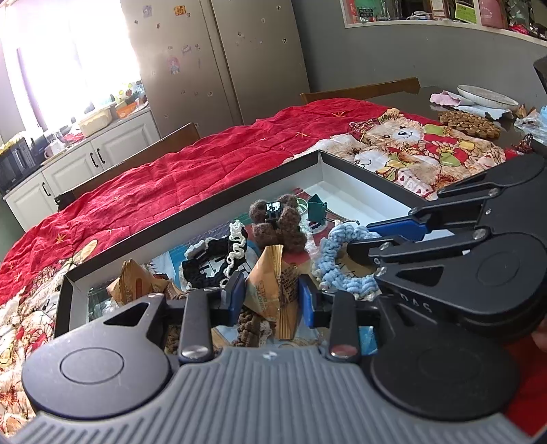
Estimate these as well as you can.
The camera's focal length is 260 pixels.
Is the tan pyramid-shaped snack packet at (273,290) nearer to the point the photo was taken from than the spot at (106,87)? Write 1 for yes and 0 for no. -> 1
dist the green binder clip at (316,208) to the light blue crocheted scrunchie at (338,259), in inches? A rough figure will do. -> Around 2 in.
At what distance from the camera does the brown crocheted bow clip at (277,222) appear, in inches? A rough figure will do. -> 8 in, roughly.
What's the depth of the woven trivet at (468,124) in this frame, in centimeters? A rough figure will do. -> Depth: 39 cm.
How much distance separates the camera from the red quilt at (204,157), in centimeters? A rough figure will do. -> I'd say 45 cm.
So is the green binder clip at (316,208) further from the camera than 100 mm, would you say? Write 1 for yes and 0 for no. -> 1
